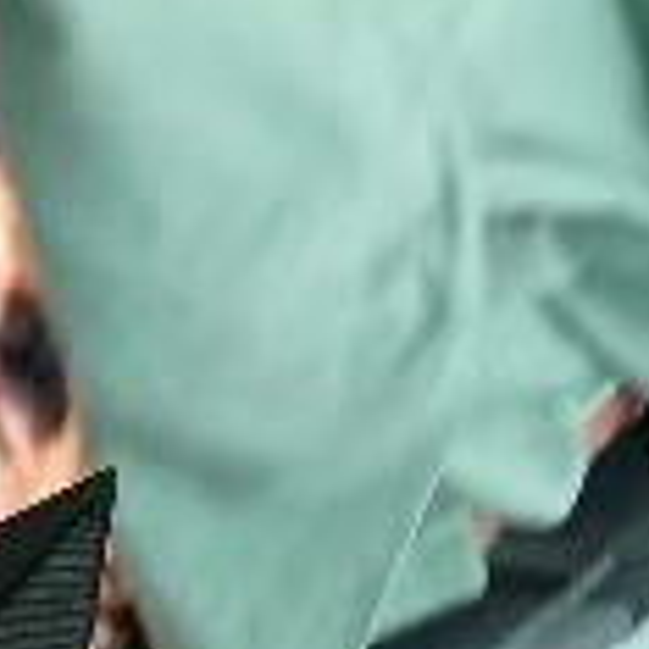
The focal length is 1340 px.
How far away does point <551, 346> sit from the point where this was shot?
46.0 cm
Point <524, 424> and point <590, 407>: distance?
3.7 cm
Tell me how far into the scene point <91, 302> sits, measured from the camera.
33.2 cm
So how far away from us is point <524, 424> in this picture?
45.6 cm
